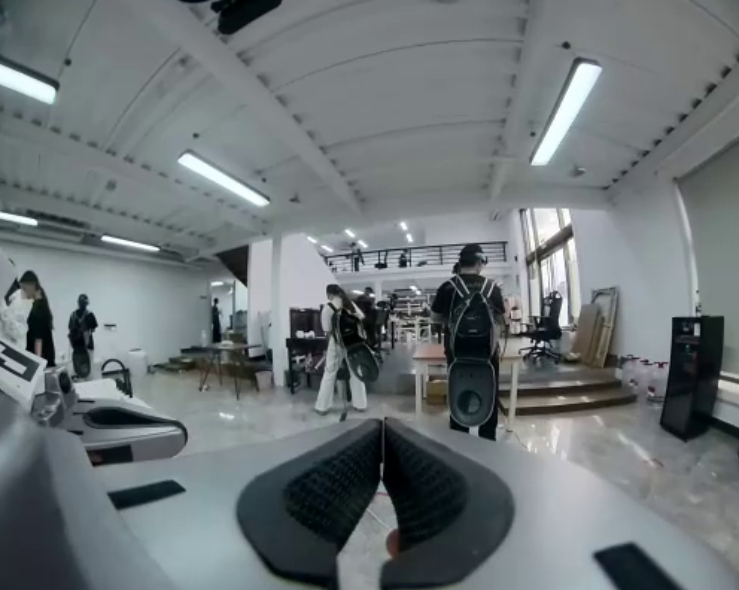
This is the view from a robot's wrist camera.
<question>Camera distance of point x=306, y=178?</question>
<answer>Around 8.8 feet.</answer>
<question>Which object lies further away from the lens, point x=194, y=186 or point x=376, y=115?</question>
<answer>Point x=194, y=186.</answer>
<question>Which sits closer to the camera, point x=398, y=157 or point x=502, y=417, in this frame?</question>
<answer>Point x=502, y=417.</answer>
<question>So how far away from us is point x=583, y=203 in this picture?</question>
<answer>Around 7.8 feet.</answer>
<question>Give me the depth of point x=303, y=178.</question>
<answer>Around 8.7 feet.</answer>
